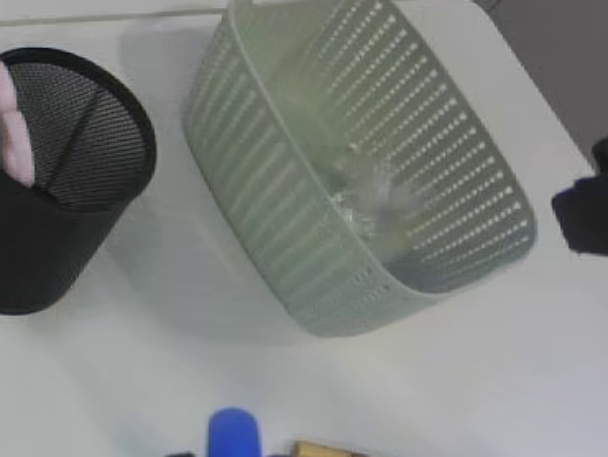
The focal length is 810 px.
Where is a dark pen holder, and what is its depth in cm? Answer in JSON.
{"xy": [10, 244], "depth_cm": 34.7}
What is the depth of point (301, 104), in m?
0.571
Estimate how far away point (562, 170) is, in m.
0.704
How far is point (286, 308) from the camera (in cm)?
48.3
